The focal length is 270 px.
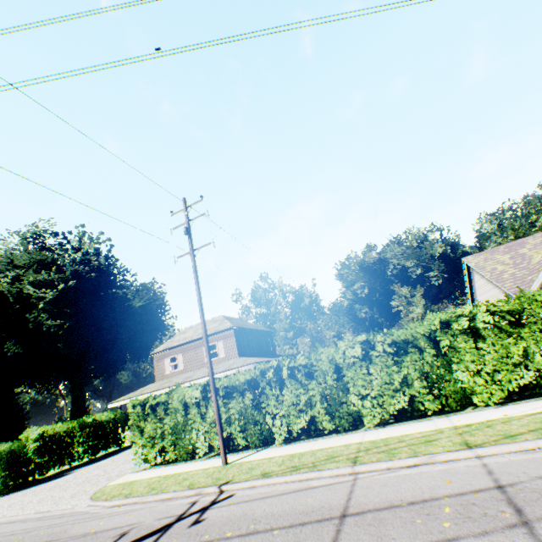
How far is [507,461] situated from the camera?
541cm

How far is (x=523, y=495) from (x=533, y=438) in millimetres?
2265

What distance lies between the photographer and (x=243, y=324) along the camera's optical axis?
30.3 m

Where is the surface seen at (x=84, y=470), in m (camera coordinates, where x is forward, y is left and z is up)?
(17.48, 12.05, -12.87)

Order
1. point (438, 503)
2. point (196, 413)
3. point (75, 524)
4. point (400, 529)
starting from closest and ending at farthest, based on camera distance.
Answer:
point (400, 529) < point (438, 503) < point (75, 524) < point (196, 413)

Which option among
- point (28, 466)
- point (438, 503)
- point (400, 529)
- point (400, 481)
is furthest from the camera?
point (28, 466)

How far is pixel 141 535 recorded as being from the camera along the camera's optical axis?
6.36m

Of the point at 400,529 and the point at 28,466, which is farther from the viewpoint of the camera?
the point at 28,466

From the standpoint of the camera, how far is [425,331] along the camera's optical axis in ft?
32.9

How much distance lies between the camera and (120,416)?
2503 centimetres

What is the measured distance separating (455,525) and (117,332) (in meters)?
53.7

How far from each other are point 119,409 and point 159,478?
60.6 feet

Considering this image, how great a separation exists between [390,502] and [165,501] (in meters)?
6.78

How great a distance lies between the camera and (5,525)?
9.85 meters

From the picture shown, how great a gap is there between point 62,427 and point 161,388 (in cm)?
723

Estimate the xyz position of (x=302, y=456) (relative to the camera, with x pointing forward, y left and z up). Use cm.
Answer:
(858, -101, -588)

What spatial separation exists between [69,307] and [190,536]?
153 feet

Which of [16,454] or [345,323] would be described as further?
[345,323]

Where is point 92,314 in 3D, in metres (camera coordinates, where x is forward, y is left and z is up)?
(47.53, 31.27, -7.65)

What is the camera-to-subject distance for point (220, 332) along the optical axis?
26.9m

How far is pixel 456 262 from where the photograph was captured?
64.1m

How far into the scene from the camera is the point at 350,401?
34.1 ft

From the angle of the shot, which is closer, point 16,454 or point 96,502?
point 96,502
